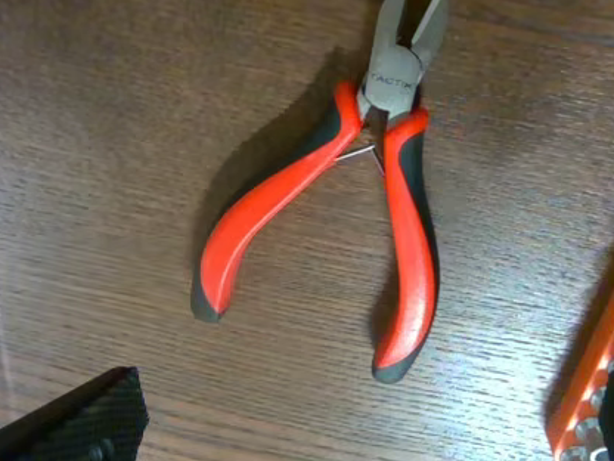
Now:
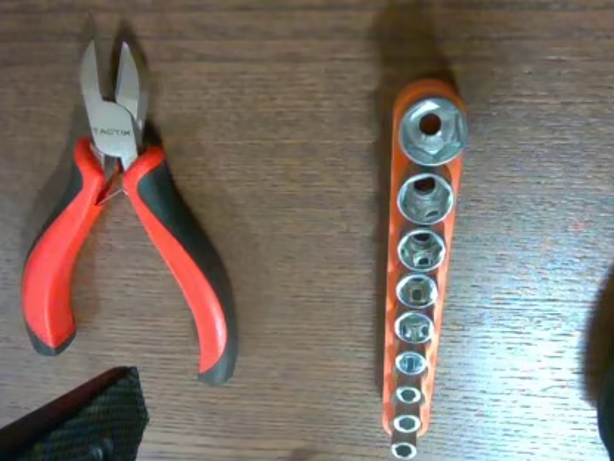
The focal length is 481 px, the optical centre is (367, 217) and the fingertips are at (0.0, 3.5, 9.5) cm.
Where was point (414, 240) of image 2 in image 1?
out of view
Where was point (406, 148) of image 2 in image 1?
out of view
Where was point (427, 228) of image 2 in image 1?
out of view
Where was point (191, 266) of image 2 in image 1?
[417, 246]
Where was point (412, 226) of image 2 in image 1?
out of view
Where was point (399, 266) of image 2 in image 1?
out of view
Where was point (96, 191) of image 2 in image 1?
[345, 144]
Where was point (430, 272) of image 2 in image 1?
out of view
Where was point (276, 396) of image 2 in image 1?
[429, 405]
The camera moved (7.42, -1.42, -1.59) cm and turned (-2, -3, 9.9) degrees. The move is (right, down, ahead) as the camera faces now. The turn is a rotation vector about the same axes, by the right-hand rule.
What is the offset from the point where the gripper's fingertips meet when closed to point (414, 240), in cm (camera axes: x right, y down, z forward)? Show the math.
Match in image 1: out of view, so can't triangulate
Depth ≈ 12.3 cm
Right of the camera = (x - centre x) * depth / focal length = (414 - 367) * 12.3 / 481 = 1.2 cm
Down from the camera = (y - centre y) * depth / focal length = (240 - 217) * 12.3 / 481 = 0.6 cm
Offset = (right, down, depth) - fingertips = (1.2, 0.6, 12.3) - (0.0, 3.5, 9.5) = (1.2, -2.9, 2.8) cm
If I closed now, would that point be between the fingertips? no
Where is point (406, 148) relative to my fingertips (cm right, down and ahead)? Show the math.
Match in image 1: out of view, so can't triangulate
Depth ≈ 11.2 cm
Right of the camera = (x - centre x) * depth / focal length = (406 - 367) * 11.2 / 481 = 0.9 cm
Down from the camera = (y - centre y) * depth / focal length = (148 - 217) * 11.2 / 481 = -1.6 cm
Offset = (right, down, depth) - fingertips = (0.9, -1.6, 11.2) - (0.0, 3.5, 9.5) = (0.9, -5.1, 1.7) cm
If I closed now, would that point be between the fingertips? no
